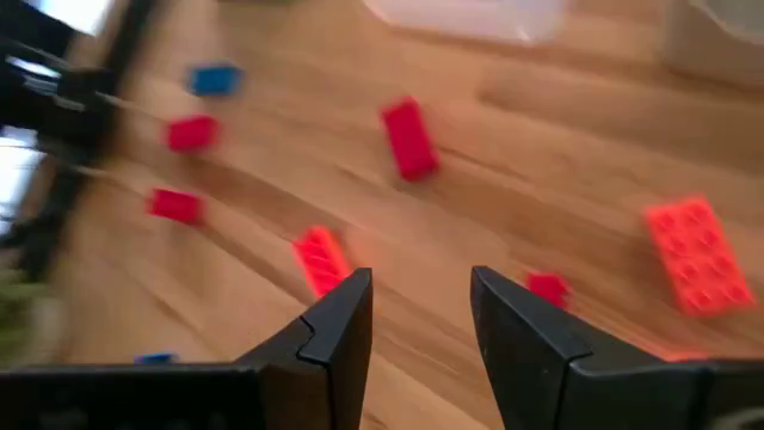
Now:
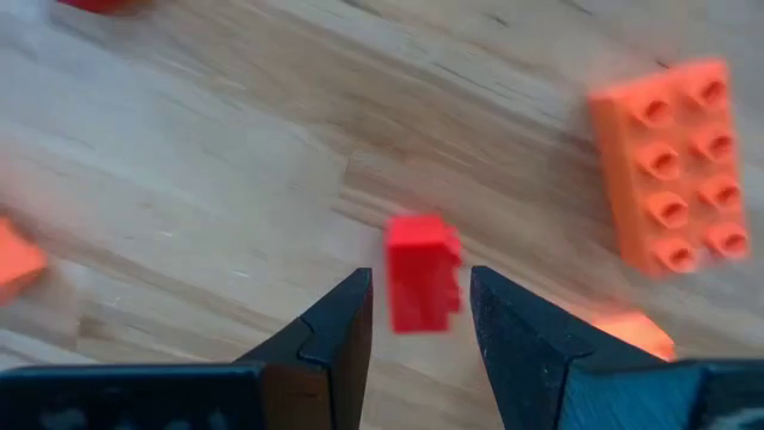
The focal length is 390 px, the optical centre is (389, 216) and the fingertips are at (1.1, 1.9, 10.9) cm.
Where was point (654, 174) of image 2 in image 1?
[677, 253]
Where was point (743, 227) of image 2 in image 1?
[740, 284]
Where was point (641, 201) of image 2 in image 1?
[673, 267]
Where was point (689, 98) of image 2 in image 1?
[688, 215]
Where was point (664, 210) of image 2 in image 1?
[686, 272]
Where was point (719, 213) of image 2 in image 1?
[722, 275]
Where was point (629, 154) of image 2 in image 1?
[662, 243]
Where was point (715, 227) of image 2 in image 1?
[723, 283]
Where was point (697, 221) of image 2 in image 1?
[711, 280]
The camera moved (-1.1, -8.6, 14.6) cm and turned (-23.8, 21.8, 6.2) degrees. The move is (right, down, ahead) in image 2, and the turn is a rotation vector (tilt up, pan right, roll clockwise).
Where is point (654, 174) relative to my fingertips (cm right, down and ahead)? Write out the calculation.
Same point in image 1: (677, 253)
Lens distortion: small
Corrected for the turn = (677, 253) rotated by (23.8, -21.8, -6.2) degrees = (493, 72)
Disparity in x = 493 - 654 = -161 px
Pixels from centre = 493 - 389 = 104 px
Depth = (focal length * move right - pixels from centre * move ahead) / disparity = (390 * (-1.1) - 104 * 14.6) / (-161) = (-429 - 1518.4) / (-161) = -1947.4 / (-161) = 12.1 cm
Right of the camera = (x - centre x) * depth / focal length = (654 - 389) * 12.1 / 390 = 8.2 cm
Down from the camera = (y - centre y) * depth / focal length = (174 - 216) * 12.1 / 390 = -1.3 cm
From the fingertips = (right, down, depth) - fingertips = (8.2, -1.3, 12.1) - (1.1, 1.9, 10.9) = (7.1, -3.2, 1.2) cm
Between the fingers? no
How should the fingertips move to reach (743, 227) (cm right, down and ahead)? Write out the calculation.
Same point in image 1: (740, 284)
Lens distortion: small
Corrected for the turn = (740, 284) rotated by (23.8, -21.8, -6.2) degrees = (534, 96)
Disparity in x = 534 - 743 = -209 px
Pixels from centre = 534 - 389 = 145 px
Depth = (focal length * move right - pixels from centre * move ahead) / disparity = (390 * (-1.1) - 145 * 14.6) / (-209) = (-429 - 2117) / (-209) = -2546 / (-209) = 12.2 cm
Right of the camera = (x - centre x) * depth / focal length = (743 - 389) * 12.2 / 390 = 11.1 cm
Down from the camera = (y - centre y) * depth / focal length = (227 - 216) * 12.2 / 390 = 0.3 cm
From the fingertips = (right, down, depth) - fingertips = (11.1, 0.3, 12.2) - (1.1, 1.9, 10.9) = (10.0, -1.6, 1.3) cm
Between the fingers? no
